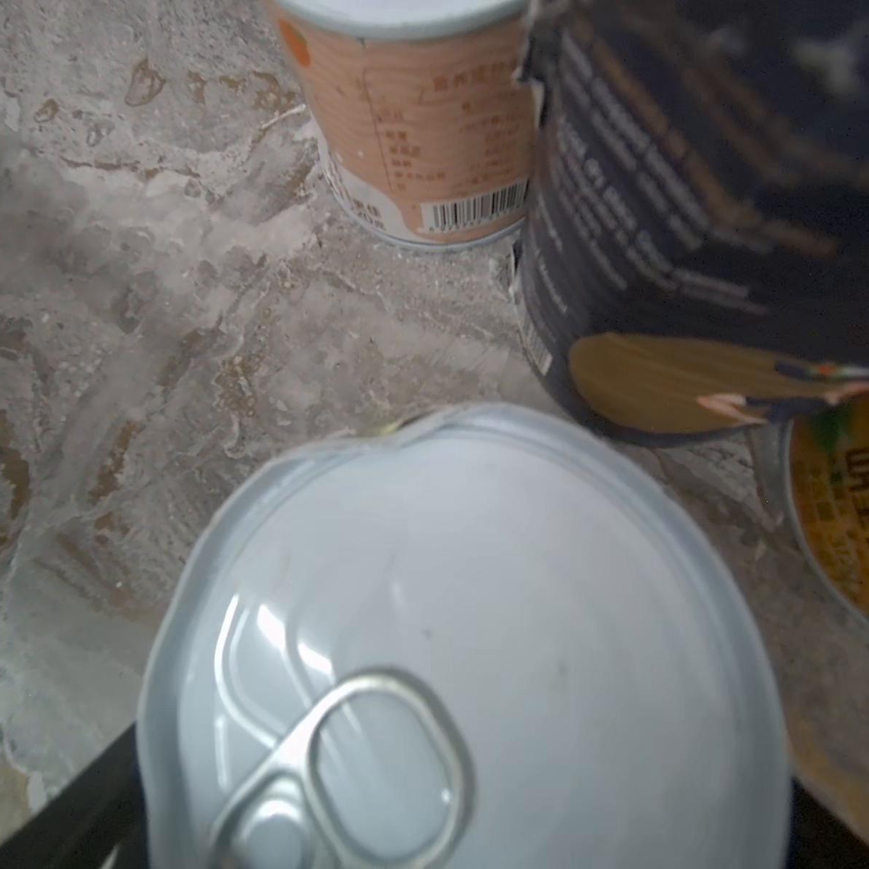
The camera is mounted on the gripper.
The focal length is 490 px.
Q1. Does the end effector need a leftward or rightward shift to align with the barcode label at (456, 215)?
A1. right

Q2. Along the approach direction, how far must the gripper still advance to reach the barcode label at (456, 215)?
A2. 6.7 centimetres from the fingertips.

